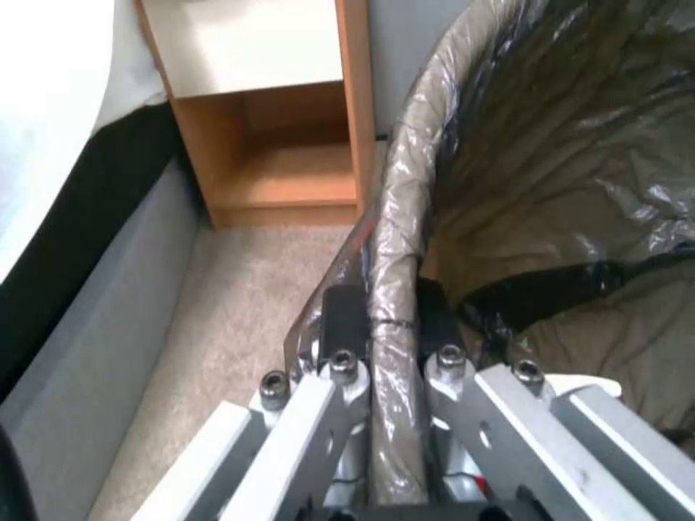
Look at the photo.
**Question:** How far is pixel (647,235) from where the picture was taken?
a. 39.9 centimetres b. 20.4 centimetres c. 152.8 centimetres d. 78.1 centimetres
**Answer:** b.

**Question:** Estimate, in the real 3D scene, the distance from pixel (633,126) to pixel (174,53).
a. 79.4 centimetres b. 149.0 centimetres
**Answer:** a.

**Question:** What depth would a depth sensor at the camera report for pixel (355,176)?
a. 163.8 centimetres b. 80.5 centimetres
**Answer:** b.

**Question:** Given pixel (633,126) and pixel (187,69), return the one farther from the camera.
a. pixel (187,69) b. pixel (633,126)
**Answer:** a.

